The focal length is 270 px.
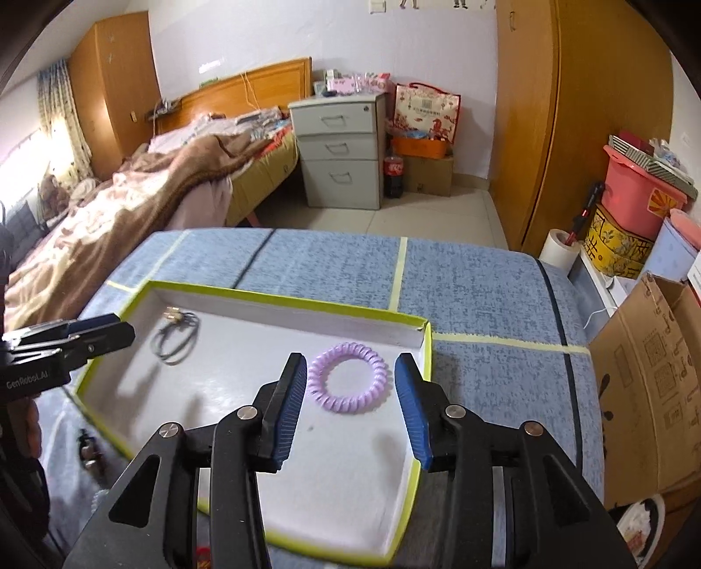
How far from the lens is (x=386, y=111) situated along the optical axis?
3.916 ft

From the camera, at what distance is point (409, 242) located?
277mm

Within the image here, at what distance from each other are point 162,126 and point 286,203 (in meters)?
1.501

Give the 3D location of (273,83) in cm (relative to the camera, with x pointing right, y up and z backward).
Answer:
(-45.0, 126.1, -120.3)

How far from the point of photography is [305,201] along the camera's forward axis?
4.703 feet

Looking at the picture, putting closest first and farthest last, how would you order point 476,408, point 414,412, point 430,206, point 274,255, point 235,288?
1. point 414,412
2. point 476,408
3. point 235,288
4. point 274,255
5. point 430,206

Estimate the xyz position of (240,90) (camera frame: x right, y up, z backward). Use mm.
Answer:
(-695, 1308, -1264)

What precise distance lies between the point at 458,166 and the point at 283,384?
5.609ft

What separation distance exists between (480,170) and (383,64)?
0.865 meters

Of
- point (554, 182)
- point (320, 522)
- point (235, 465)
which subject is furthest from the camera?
point (554, 182)

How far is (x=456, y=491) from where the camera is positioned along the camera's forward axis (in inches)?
1.85

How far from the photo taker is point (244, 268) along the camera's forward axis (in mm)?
271

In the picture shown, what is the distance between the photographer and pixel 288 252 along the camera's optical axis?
0.916 ft

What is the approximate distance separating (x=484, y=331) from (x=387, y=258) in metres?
0.115

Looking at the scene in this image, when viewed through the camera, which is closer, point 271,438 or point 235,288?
point 271,438

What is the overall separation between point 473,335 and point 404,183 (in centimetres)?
138.5

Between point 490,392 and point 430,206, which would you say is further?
point 430,206

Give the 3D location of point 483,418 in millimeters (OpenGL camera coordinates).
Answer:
(88, -82, -148)

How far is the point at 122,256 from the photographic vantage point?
48.3cm

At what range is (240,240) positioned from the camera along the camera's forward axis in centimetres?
30.9

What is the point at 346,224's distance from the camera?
4.095 ft

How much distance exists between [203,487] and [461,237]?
1.236 metres

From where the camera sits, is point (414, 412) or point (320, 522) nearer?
point (414, 412)
